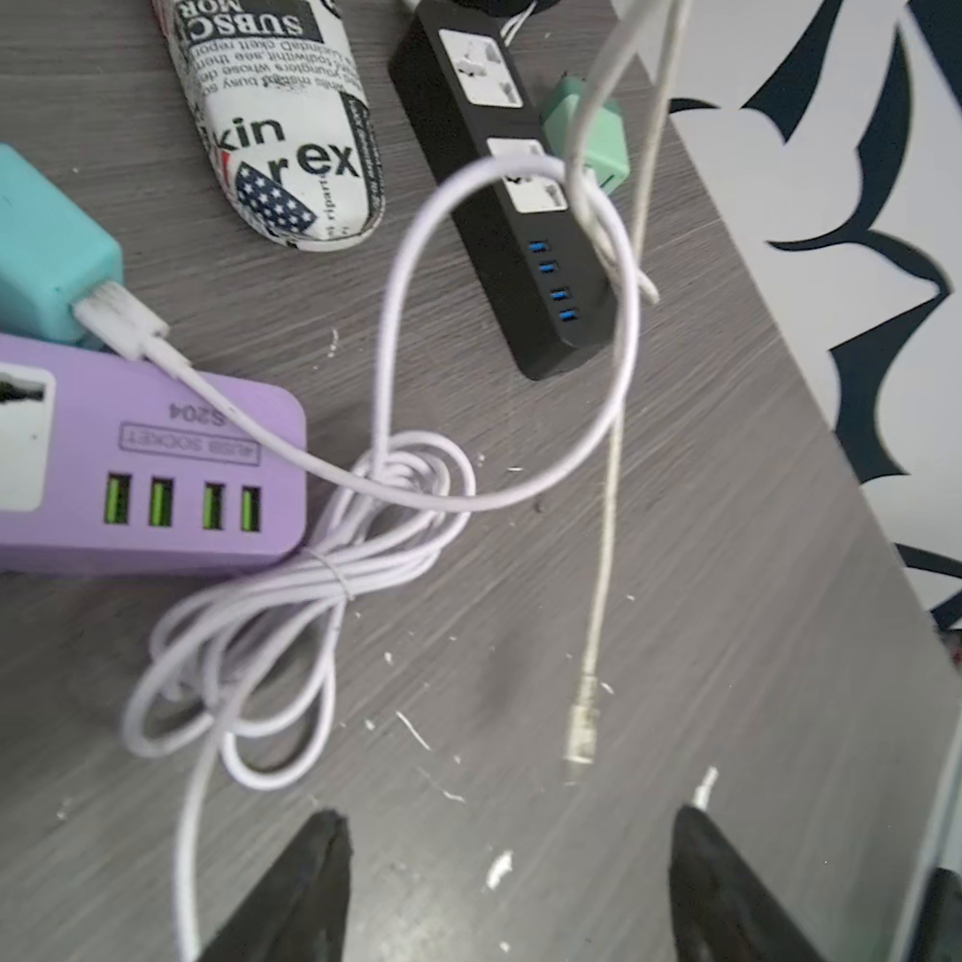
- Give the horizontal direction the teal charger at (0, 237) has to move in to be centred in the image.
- right
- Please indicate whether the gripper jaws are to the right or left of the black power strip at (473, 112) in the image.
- right
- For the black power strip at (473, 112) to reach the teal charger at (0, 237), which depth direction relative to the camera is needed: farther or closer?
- closer
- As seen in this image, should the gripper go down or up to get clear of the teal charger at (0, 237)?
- down
